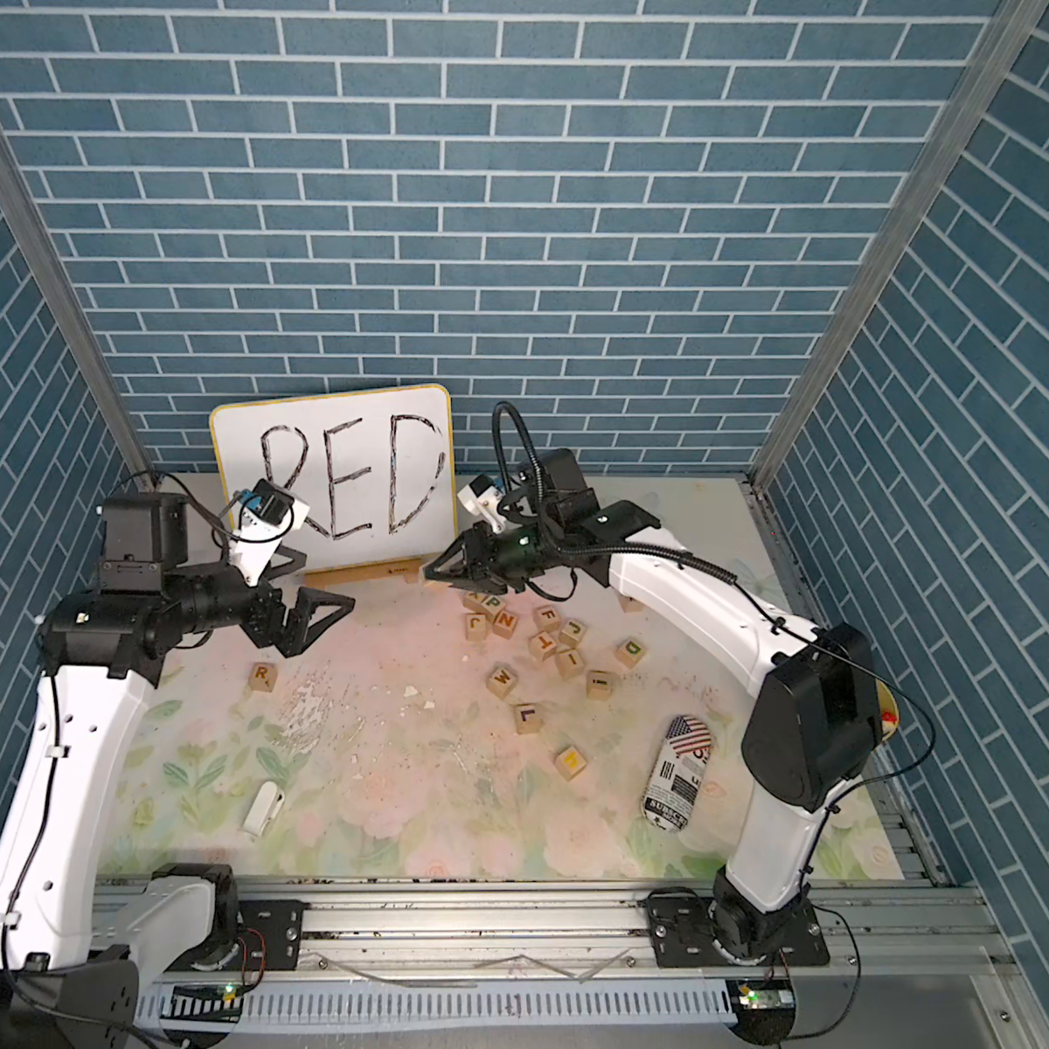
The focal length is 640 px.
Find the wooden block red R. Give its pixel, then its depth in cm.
(261, 676), 93.8 cm
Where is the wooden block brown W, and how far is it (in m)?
(502, 677), 0.938 m
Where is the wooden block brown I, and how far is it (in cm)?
(569, 662), 96.0 cm
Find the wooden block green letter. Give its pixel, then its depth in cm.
(628, 652), 97.0 cm
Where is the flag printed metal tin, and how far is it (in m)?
(682, 761), 0.858 m
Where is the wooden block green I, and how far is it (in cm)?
(600, 682), 93.8 cm
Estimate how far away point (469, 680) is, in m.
0.975
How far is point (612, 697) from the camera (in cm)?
94.2
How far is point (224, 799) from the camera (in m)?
0.853
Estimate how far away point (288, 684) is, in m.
0.964
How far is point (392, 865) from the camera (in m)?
0.807
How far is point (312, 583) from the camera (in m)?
1.053
